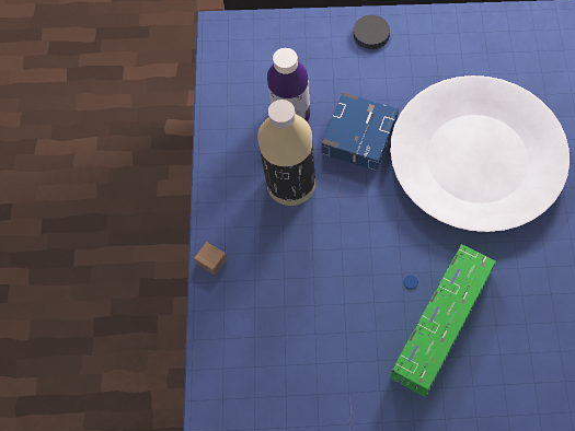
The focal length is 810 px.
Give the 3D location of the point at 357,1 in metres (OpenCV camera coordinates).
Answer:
(0.141, -0.428, 1.618)

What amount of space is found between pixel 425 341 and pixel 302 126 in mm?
291

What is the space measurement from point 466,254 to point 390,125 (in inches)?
8.31

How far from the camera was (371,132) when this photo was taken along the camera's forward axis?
1.069m

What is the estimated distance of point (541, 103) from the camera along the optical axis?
3.534 ft

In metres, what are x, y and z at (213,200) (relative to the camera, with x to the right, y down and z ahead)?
(-0.097, -0.019, 1.074)

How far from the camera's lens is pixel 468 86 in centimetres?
110.2

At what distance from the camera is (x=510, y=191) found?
1046 mm

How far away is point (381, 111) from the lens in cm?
108.3

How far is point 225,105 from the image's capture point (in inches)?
44.74

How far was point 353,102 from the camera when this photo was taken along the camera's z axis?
3.582ft

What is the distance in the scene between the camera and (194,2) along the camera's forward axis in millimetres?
2116

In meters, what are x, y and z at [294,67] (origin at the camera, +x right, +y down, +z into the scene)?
(0.009, -0.184, 1.011)

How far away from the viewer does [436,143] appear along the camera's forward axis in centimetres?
108.4

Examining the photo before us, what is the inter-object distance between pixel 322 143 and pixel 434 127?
0.520 ft

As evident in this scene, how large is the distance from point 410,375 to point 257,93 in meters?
0.459
